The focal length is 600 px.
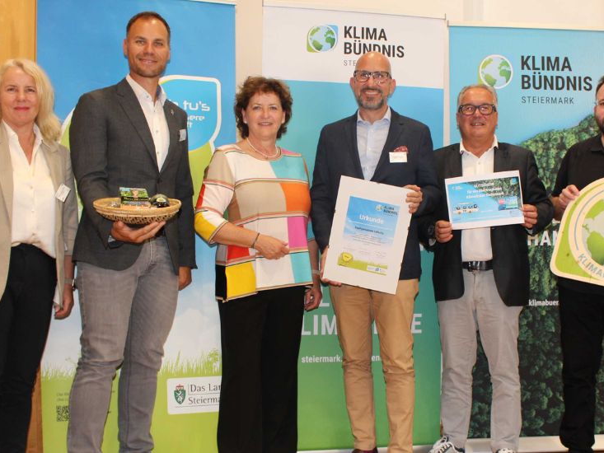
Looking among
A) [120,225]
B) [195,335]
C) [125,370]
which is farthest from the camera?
[195,335]

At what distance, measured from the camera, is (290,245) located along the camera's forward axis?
285cm

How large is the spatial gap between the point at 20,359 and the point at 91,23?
1.85m

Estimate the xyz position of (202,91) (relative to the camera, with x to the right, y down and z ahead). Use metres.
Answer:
(-0.57, -0.78, 3.44)

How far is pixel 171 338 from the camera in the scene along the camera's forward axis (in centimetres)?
339

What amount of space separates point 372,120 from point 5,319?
2.00 m

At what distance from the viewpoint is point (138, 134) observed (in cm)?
264

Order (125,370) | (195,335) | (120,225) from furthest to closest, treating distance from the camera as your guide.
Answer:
(195,335), (125,370), (120,225)

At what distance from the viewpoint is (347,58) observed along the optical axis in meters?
3.66

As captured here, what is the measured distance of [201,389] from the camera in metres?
3.41

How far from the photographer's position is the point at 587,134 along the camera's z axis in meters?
3.77

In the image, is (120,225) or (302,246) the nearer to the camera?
(120,225)

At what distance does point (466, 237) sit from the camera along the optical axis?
3.19m

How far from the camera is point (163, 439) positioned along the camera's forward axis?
3371mm

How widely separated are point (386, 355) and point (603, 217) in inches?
51.5

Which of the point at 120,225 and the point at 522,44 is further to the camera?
the point at 522,44

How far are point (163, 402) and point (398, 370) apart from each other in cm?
133

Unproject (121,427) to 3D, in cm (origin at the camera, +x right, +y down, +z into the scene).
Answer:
(-86, 96, 285)

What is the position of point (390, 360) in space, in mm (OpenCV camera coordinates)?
(461, 693, 3090)

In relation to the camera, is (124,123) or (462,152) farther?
(462,152)

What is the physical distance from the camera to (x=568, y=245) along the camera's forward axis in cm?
309

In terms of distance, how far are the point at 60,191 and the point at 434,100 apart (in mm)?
2278

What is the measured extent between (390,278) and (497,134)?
138cm
